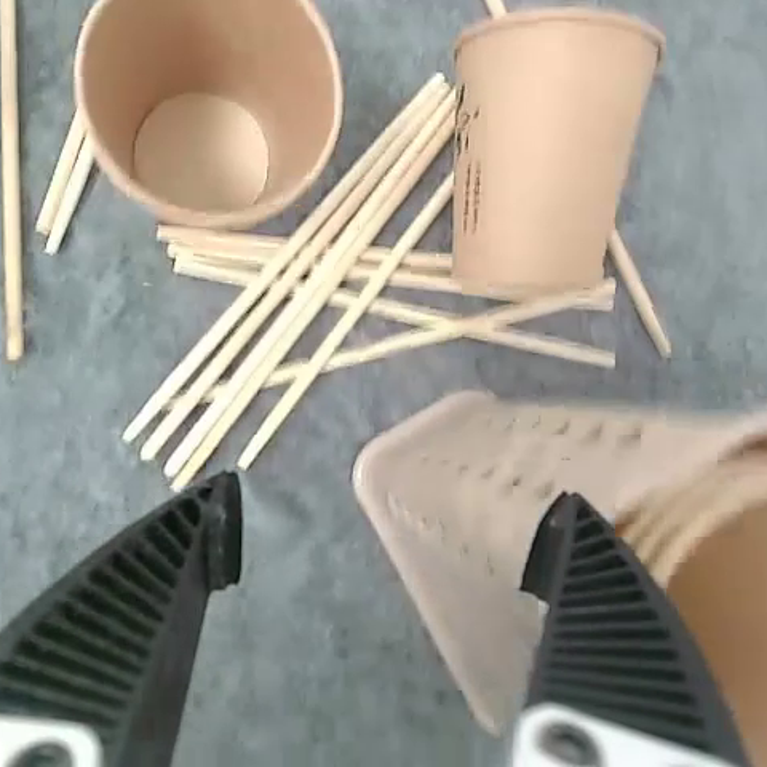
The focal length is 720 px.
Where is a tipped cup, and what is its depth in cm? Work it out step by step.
Position in the image: (553, 152)
Edges: (455, 151), (629, 154)
Span in the image = sqrt((629 - 455)**2 + (154 - 151)**2) = 174 px
Physical span ~ 5.8 cm
Distance = focal length * physical span / span in the image = 720 * 5.8 / 174 = 24.0 cm
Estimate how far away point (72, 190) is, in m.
0.276
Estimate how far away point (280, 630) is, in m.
0.295
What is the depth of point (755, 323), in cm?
33.4
